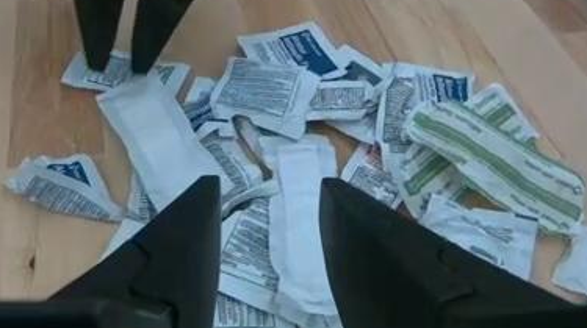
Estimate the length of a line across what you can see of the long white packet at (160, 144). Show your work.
Physical size ≈ 3.2 cm
Edges: (131, 160), (190, 128)
Size in the image = √((190 - 131)² + (160 - 128)²) = 67 px
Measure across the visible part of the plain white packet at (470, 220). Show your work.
Physical size ≈ 4.5 cm
Edges: (430, 200), (532, 251)
Size in the image = √((532 - 430)² + (251 - 200)²) = 114 px
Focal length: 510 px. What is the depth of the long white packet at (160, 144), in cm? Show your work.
Distance from the camera = focal length · physical size / size in the image = 510 · 3.2 / 67 = 24.4 cm
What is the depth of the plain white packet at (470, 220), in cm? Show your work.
Distance from the camera = focal length · physical size / size in the image = 510 · 4.5 / 114 = 20.1 cm
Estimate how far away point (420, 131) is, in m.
0.23
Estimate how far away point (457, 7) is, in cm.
30.7
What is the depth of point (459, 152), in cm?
22.8
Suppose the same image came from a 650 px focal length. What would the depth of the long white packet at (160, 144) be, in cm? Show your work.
Distance from the camera = focal length · physical size / size in the image = 650 · 3.2 / 67 = 31.0 cm
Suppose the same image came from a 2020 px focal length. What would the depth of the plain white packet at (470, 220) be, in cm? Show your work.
Distance from the camera = focal length · physical size / size in the image = 2020 · 4.5 / 114 = 79.7 cm
